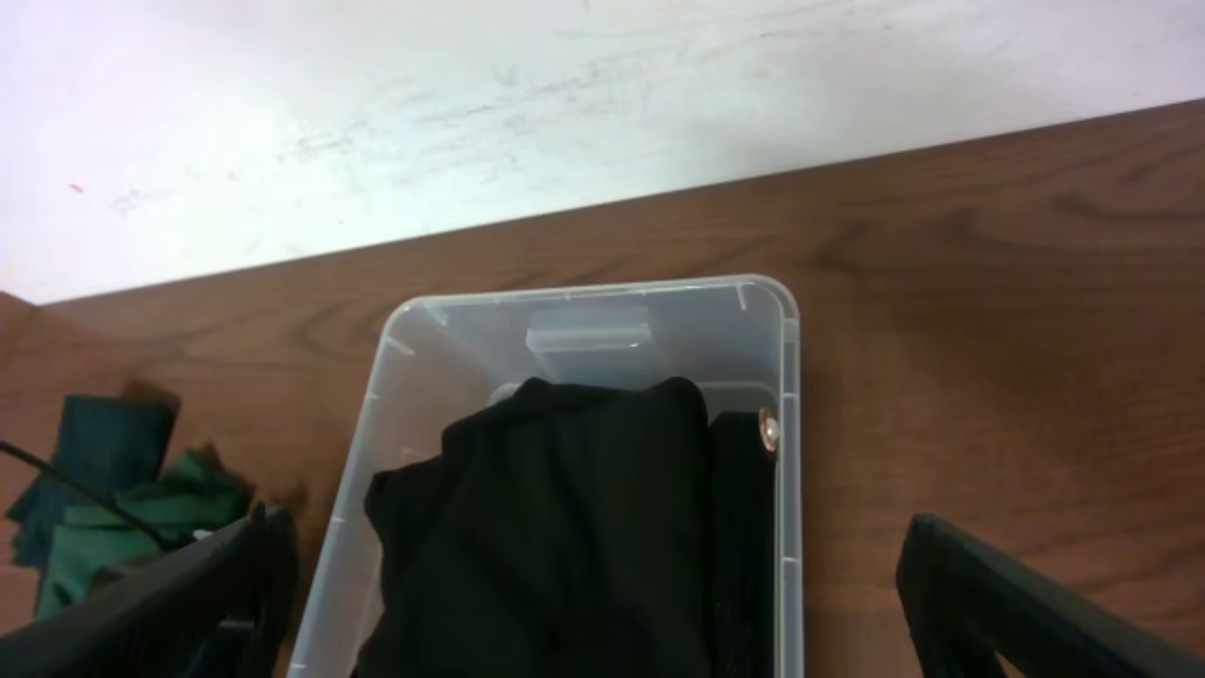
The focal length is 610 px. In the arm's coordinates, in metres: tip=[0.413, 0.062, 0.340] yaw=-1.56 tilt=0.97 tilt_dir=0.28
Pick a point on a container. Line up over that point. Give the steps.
Container: at (705, 330)
Where the gripper would land: (774, 627)
Gap right in the image ≈ -0.026 m
Gap up in the image ≈ 0.175 m
Image right, in the arm's axes = (cos(yaw), sin(yaw)) = (cos(-1.56), sin(-1.56)) = (0.011, -1.000)
Image up, in the arm's axes = (-sin(yaw), cos(yaw)) = (1.000, 0.011)
Move = gap right × image right + gap up × image up = -0.026 × (0.011, -1.000) + 0.175 × (1.000, 0.011) = (0.175, 0.028) m
Goal = tip + move = (0.413, 0.062) + (0.175, 0.028) = (0.588, 0.090) m
Length of the move = √(0.175² + 0.028²) = 0.177 m
Lined up to begin with (within 0.02 m)? 0.177 ≥ 0.02, so no
